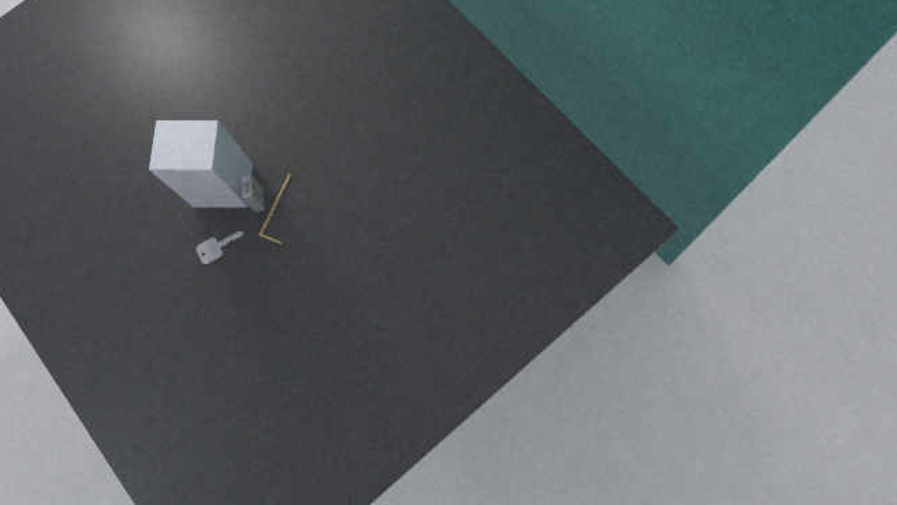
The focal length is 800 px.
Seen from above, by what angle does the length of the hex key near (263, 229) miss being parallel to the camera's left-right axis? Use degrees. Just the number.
68

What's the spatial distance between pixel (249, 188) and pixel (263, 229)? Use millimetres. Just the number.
62

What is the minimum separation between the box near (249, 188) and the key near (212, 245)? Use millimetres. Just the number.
28

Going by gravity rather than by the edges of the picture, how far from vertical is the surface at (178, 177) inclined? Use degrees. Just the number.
0

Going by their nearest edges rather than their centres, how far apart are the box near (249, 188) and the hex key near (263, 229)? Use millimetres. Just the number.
7

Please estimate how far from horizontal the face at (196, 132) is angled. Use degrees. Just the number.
0

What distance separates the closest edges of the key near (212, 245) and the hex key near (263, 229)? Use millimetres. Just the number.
19

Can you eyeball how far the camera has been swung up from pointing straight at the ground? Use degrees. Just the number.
14

